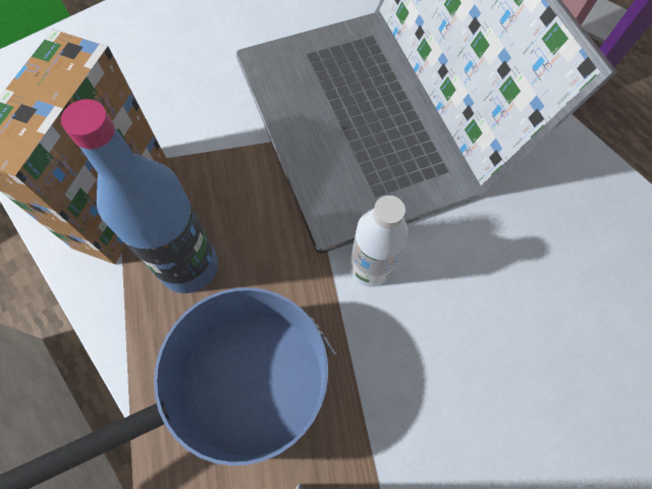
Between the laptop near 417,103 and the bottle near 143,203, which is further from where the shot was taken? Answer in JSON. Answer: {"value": "laptop"}
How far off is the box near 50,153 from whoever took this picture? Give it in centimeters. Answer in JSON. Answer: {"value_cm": 43.2}
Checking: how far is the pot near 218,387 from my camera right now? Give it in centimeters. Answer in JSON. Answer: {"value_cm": 54.8}
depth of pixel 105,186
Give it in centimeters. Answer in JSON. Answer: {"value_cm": 38.9}
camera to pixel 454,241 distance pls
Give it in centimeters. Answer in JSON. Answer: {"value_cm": 63.1}
